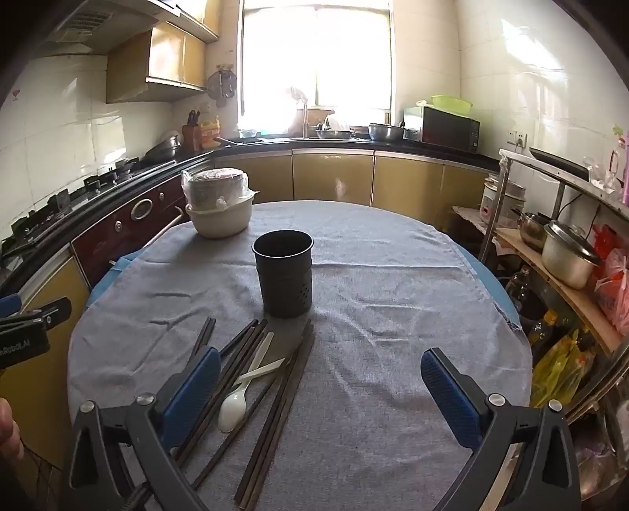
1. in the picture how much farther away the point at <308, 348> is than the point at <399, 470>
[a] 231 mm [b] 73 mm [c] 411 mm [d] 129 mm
[d]
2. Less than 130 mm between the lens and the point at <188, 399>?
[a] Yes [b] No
[a]
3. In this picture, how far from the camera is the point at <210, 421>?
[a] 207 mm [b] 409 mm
[a]
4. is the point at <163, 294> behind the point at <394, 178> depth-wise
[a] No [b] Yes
[a]
